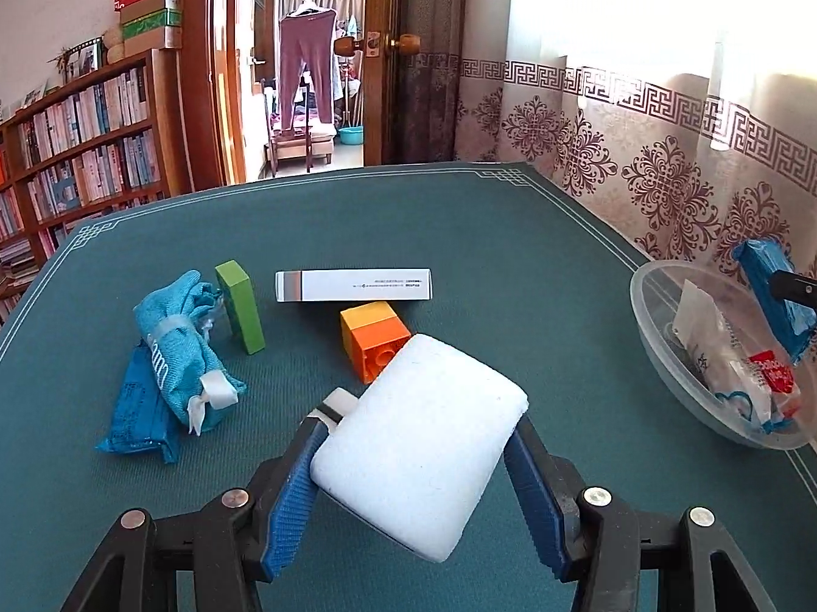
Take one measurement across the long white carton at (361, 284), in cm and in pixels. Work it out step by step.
Actual span ≈ 10.3 cm
Edge pixels: (274, 286), (431, 284)
Span in pixels = √((431 - 274)² + (286 - 284)²) = 157 px
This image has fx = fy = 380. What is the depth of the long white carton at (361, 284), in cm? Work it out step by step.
Depth = focal length × actual span / span in pixels = 380 × 10.3 / 157 = 24.9 cm
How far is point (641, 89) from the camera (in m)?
0.369
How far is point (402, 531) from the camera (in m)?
0.084
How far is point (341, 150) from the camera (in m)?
3.541
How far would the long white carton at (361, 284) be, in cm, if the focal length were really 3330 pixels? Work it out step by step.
Depth = focal length × actual span / span in pixels = 3330 × 10.3 / 157 = 218.5 cm
